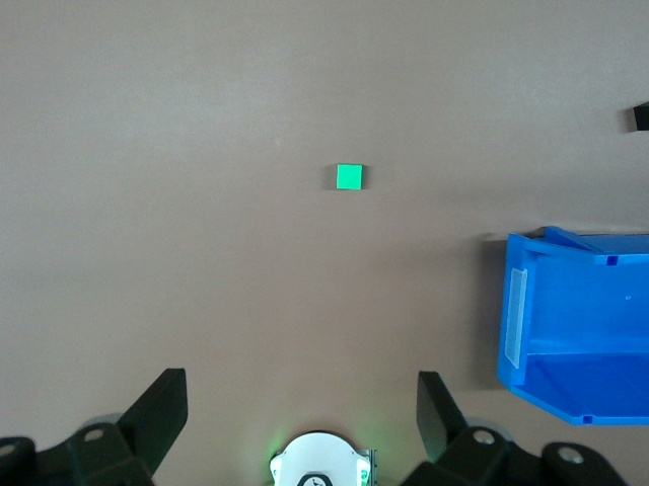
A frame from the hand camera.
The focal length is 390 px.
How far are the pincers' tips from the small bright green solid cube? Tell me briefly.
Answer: 44.1 centimeters in a straight line.
